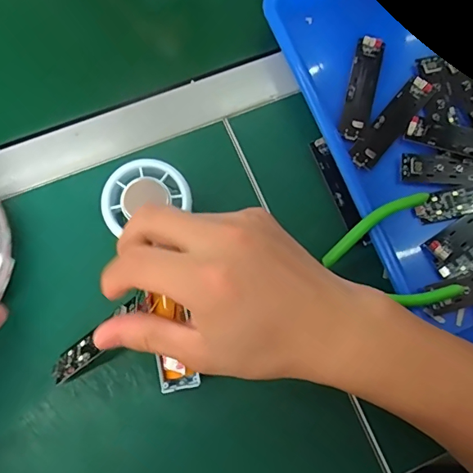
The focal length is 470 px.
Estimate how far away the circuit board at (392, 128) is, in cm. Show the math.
Edge pixels: (428, 81), (355, 164)
Actual size ≈ 9.0 cm
Size in pixels = sqrt((428 - 355)^2 + (164 - 81)^2) = 111 px
Depth = focal length * actual size / size in pixels = 470 * 9.0 / 111 = 38.1 cm
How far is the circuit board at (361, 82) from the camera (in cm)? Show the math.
Edge pixels: (374, 36), (350, 141)
Actual size ≈ 8.9 cm
Size in pixels = sqrt((374 - 350)^2 + (141 - 36)^2) = 108 px
Depth = focal length * actual size / size in pixels = 470 * 8.9 / 108 = 38.7 cm
